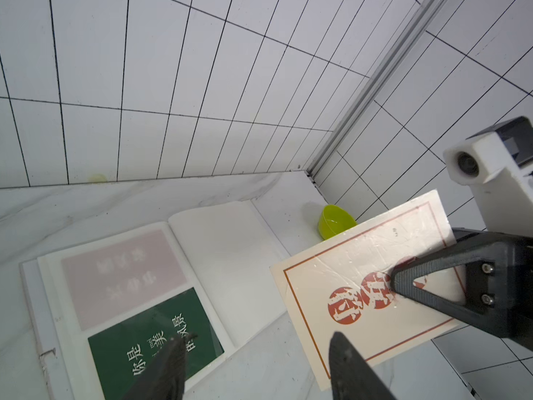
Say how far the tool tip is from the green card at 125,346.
0.283m
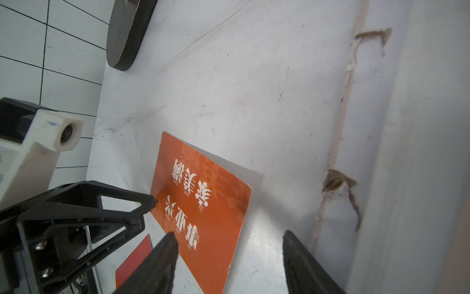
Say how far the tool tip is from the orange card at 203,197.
0.060m
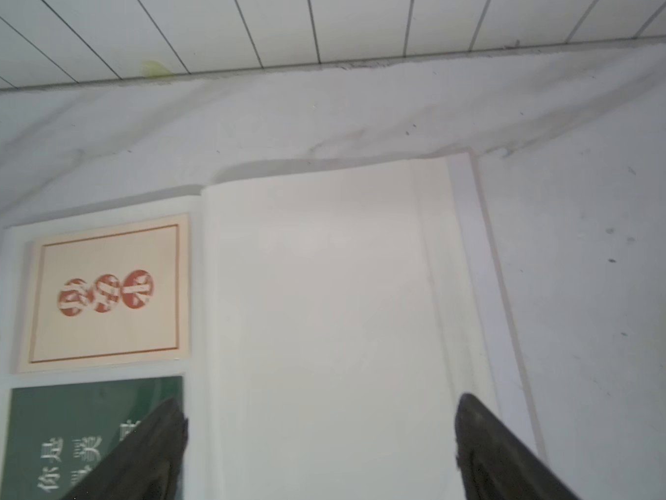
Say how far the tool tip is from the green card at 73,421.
0.252m
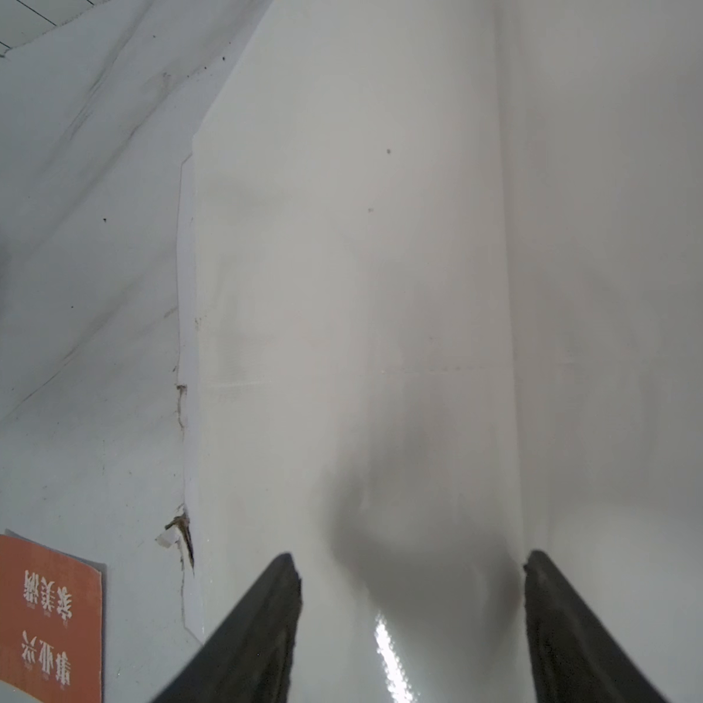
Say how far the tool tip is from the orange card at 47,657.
0.345m
